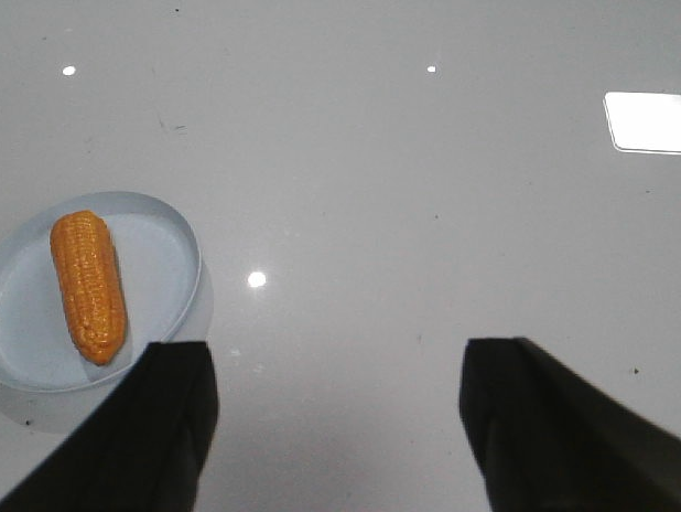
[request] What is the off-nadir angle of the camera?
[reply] Approx. 33 degrees.
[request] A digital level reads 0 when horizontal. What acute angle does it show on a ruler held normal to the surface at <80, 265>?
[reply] Approx. 79 degrees.
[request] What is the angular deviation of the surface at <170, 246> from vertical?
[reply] Approx. 89 degrees.
